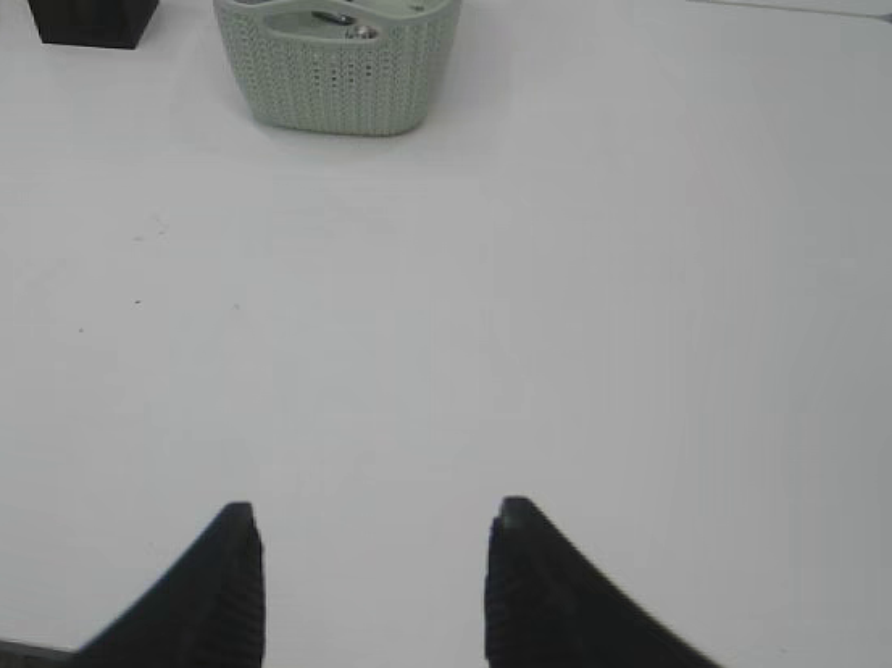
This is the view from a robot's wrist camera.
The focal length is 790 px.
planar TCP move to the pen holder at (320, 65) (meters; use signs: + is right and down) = [-0.023, -0.035]
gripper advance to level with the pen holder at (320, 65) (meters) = 0.408
